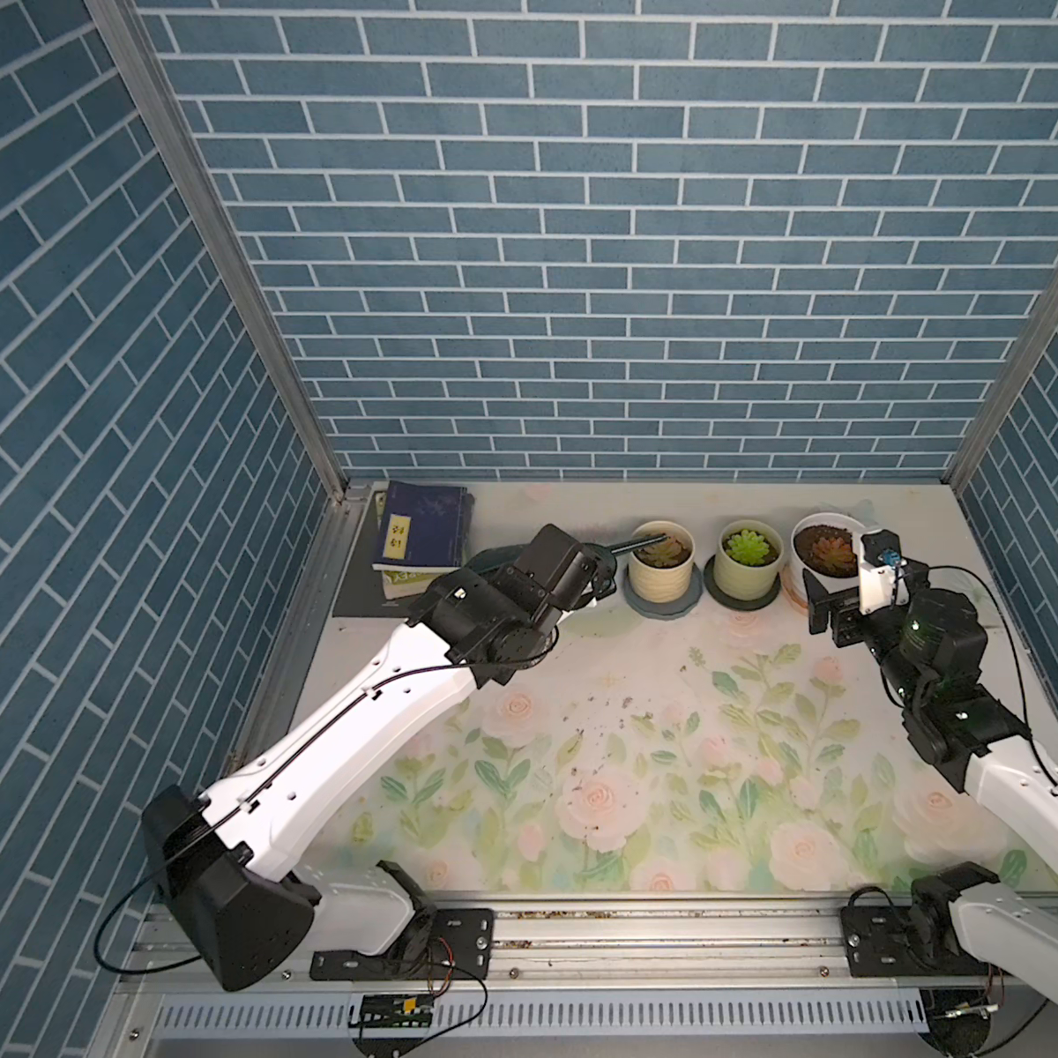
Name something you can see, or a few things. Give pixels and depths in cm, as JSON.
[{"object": "dark blue book", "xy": [410, 507], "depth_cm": 108.7}]
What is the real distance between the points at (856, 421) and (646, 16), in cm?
70.2
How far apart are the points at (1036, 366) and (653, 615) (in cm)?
73.1
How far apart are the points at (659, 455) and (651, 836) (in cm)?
66.8
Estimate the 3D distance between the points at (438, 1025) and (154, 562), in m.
0.624
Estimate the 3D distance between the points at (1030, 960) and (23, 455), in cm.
101.4
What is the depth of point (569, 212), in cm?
88.4
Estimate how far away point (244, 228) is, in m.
0.895
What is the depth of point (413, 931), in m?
0.654
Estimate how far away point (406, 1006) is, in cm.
72.5
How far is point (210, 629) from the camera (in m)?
0.887
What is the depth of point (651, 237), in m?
0.908
